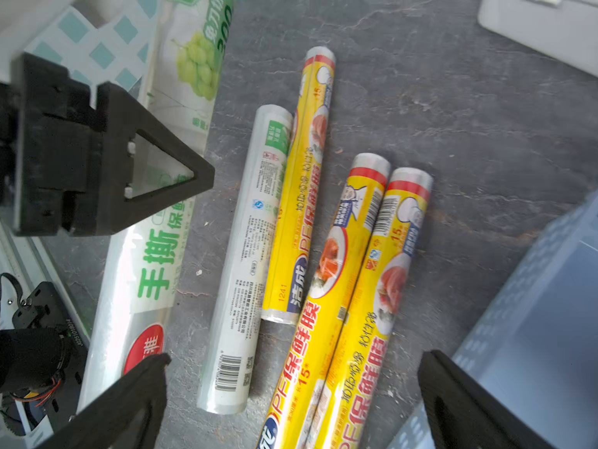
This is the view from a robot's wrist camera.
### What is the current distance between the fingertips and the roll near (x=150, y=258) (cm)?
about 12.4 centimeters

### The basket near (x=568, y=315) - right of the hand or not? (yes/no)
yes

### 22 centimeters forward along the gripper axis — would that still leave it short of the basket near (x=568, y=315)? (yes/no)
no

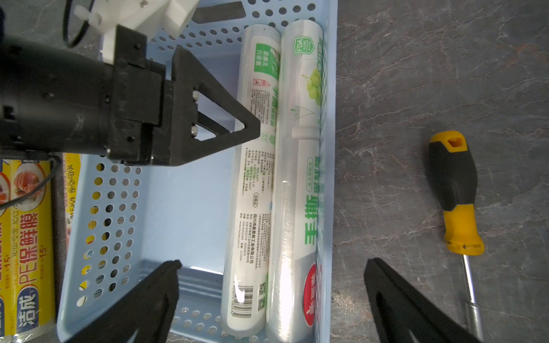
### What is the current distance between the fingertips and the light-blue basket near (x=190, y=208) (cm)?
about 19.8 centimeters

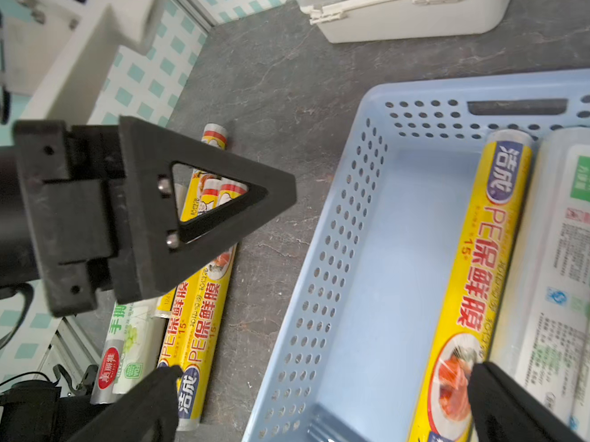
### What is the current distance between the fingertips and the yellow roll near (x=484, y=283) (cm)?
about 18.3 centimeters

